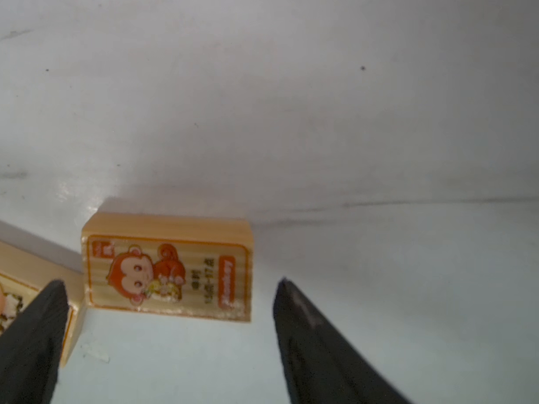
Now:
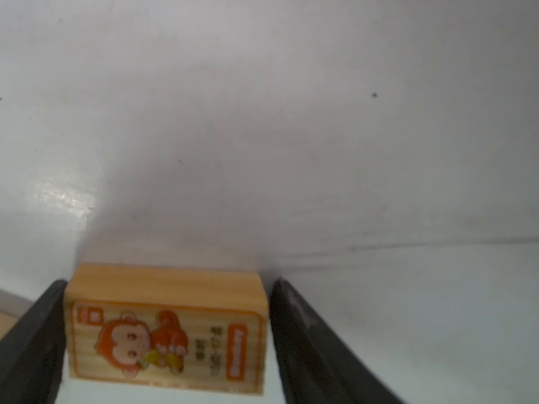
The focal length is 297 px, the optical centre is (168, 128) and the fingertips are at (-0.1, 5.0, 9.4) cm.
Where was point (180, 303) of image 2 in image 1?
[178, 238]
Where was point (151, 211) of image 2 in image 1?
[169, 167]
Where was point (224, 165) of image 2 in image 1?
[232, 128]
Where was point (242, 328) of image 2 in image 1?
[230, 259]
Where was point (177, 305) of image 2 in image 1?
[176, 239]
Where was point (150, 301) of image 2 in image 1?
[153, 236]
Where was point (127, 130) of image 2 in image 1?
[150, 98]
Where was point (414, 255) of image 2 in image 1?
[398, 212]
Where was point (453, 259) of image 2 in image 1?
[434, 216]
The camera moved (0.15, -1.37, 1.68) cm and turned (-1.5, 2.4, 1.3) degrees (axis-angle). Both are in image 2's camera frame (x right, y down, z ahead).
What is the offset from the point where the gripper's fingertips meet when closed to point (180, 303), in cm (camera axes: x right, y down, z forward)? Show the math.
In image 1: (178, 238)
Lens distortion: small
Without the rotation = (178, 238) rotated by (1.5, -2.4, -1.3) degrees = (168, 229)
Disparity in y = 229 - 303 = -74 px
Pixels from centre = 229 - 128 = 101 px
Depth = (focal length × move down - pixels from centre × move ahead) / disparity = (297 × (-1.37) - 101 × 1.68) / (-74) = (-406.89 - 169.68) / (-74) = -576.57 / (-74) = 7.8 cm
Right of the camera ≈ 0.3 cm
Down from the camera ≈ 4.3 cm
Offset = (right, down, depth) - fingertips = (0.3, 4.3, 7.8) - (-0.1, 5.0, 9.4) = (0.4, -0.7, -1.6) cm
Between the fingers? maybe
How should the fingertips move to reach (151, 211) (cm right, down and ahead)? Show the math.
In image 1: (169, 167)
Lens distortion: small
Without the rotation = (169, 167) rotated by (1.5, -2.4, -1.3) degrees = (157, 159)
Disparity in y = 159 - 211 = -52 px
Pixels from centre = 159 - 128 = 31 px
Depth = (focal length × move down - pixels from centre × move ahead) / disparity = (297 × (-1.37) - 31 × 1.68) / (-52) = (-406.89 - 52.08) / (-52) = -458.97 / (-52) = 8.8 cm
Right of the camera ≈ -0.5 cm
Down from the camera ≈ 2.3 cm
Offset = (right, down, depth) - fingertips = (-0.5, 2.3, 8.8) - (-0.1, 5.0, 9.4) = (-0.4, -2.7, -0.6) cm
Between the fingers? no
